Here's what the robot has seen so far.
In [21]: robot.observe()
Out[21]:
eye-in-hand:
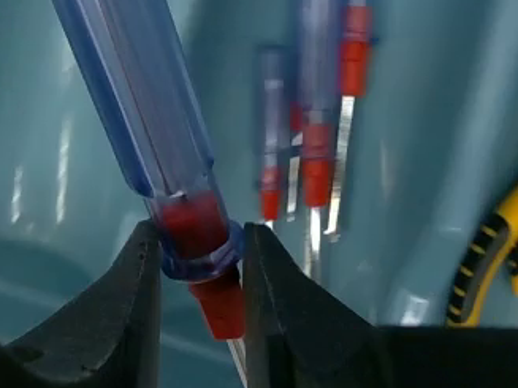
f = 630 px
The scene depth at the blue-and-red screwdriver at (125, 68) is 0.116 m.
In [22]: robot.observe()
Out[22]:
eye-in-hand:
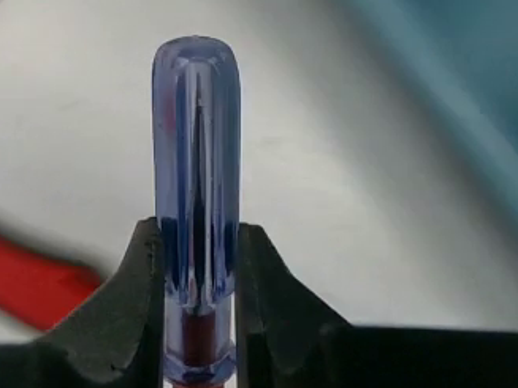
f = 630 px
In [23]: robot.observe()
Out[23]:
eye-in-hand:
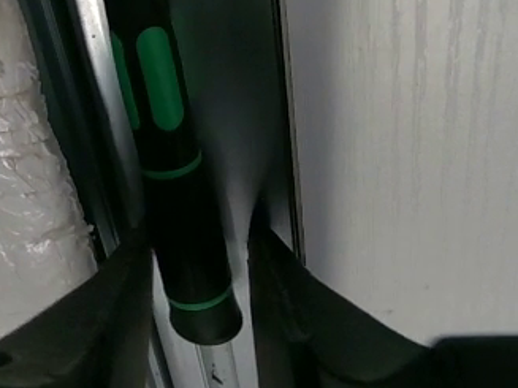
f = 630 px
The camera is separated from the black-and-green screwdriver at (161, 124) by 0.107 m.
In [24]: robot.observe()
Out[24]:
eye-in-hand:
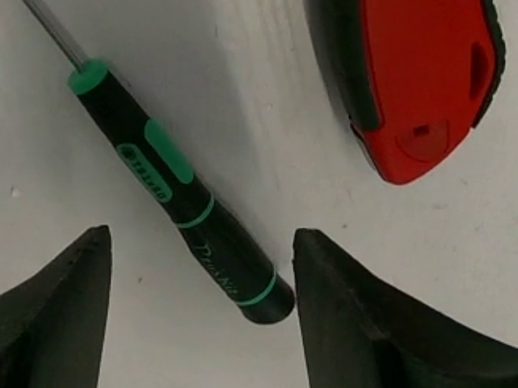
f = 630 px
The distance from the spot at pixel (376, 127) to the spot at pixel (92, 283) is 0.076 m.
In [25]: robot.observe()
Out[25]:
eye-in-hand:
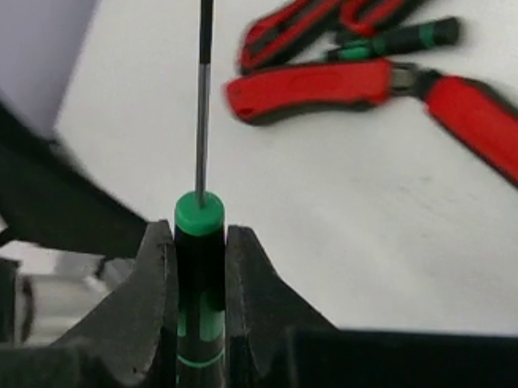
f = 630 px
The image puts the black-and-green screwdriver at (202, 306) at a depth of 0.132 m.
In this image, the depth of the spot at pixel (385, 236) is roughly 0.374 m.
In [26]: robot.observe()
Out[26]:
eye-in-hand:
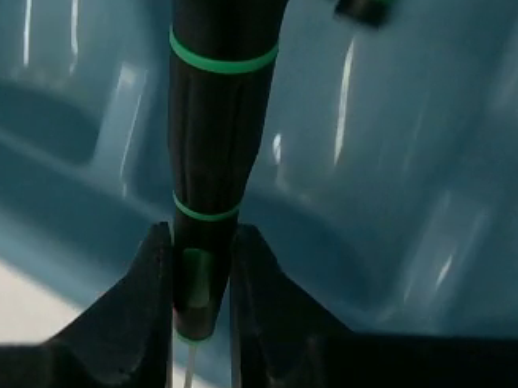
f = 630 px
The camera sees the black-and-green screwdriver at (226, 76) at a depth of 0.089 m.
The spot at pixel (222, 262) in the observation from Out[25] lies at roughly 0.130 m from the camera.
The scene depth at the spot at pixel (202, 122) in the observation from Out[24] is 0.161 m.
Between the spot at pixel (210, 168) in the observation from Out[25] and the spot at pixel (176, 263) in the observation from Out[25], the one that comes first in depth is the spot at pixel (176, 263) in the observation from Out[25].
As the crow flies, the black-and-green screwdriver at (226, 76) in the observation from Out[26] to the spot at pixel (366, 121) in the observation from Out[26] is 0.159 m.
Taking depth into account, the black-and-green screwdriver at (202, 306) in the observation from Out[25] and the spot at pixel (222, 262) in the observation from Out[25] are 0.010 m apart.
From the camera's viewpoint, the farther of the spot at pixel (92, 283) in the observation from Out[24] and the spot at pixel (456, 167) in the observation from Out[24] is the spot at pixel (456, 167) in the observation from Out[24].
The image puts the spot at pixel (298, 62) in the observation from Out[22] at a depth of 0.312 m.
